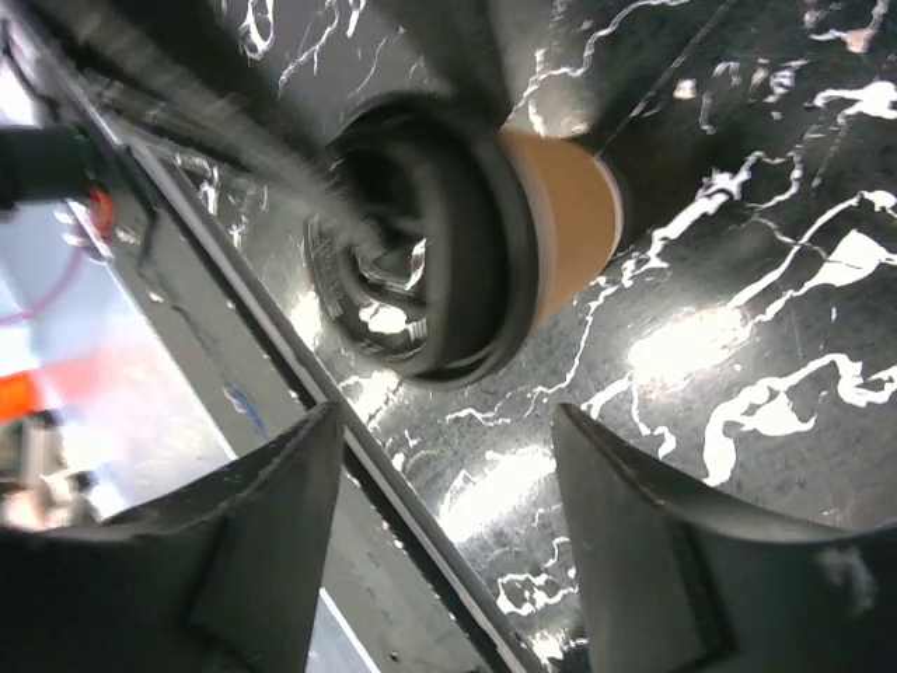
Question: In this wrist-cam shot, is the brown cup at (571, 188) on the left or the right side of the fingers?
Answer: right

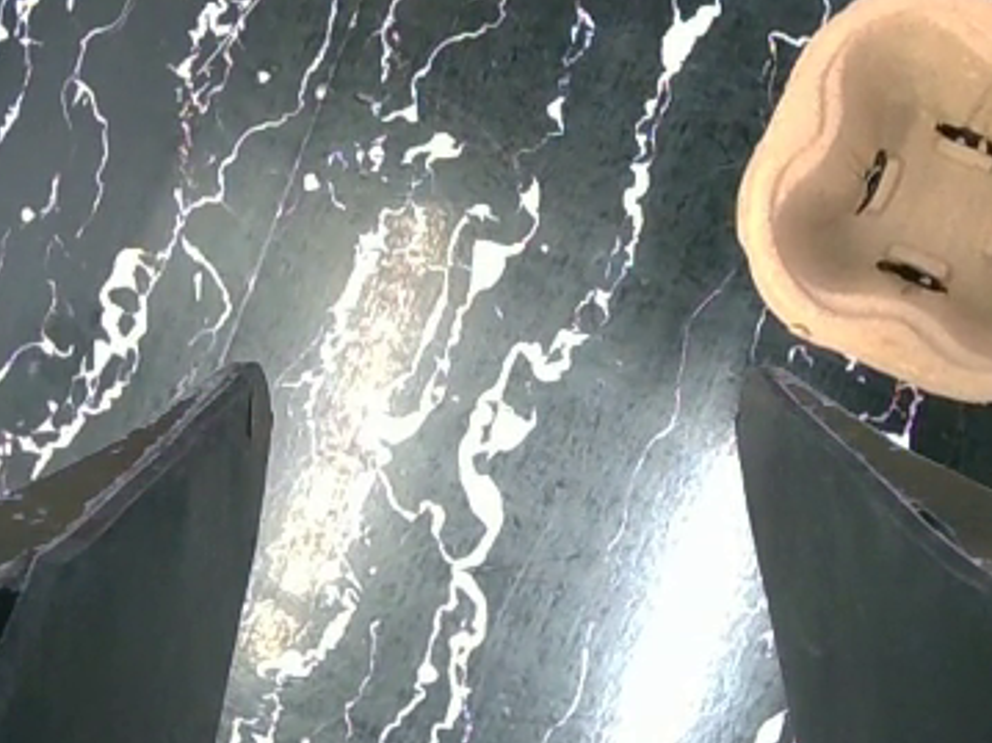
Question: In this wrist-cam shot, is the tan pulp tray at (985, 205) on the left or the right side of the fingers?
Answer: right

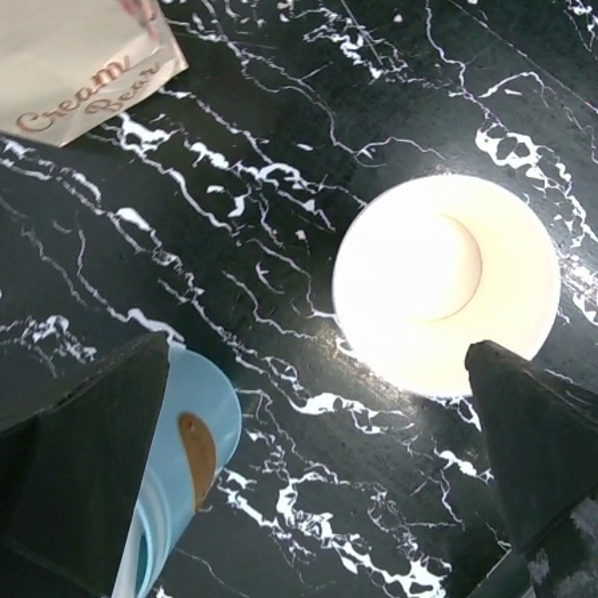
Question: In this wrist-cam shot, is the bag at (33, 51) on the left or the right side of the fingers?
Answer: left

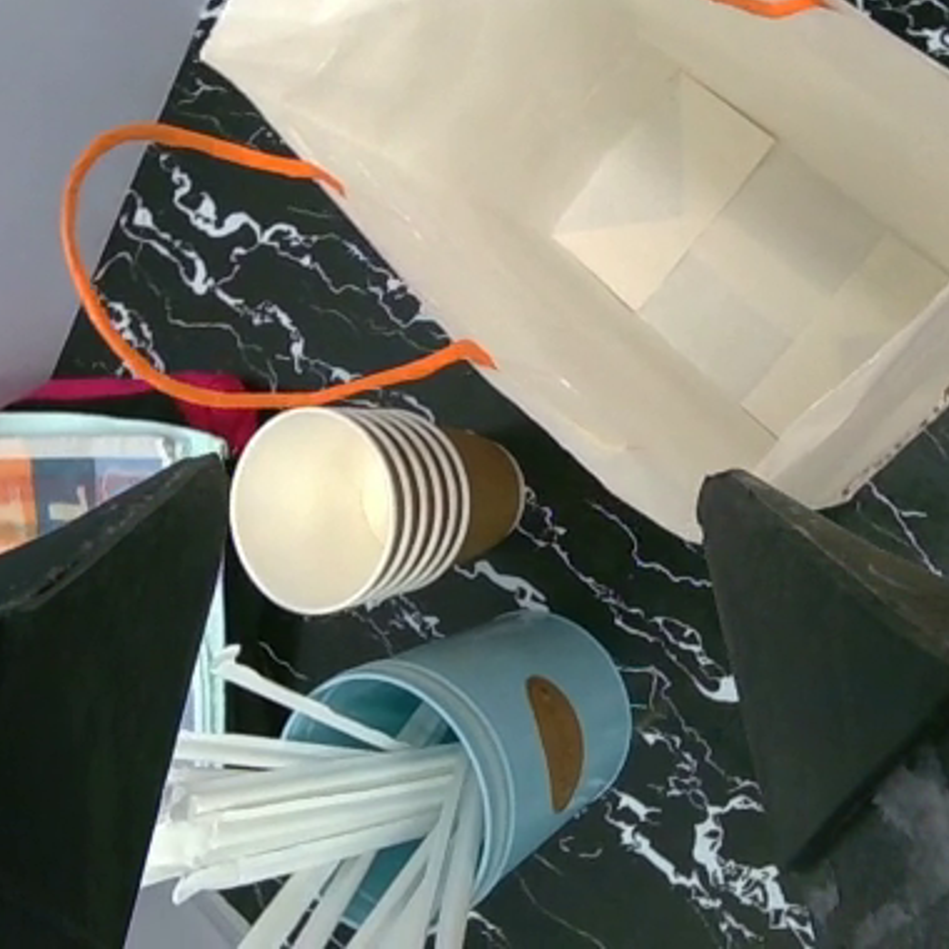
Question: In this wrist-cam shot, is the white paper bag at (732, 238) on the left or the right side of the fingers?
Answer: right

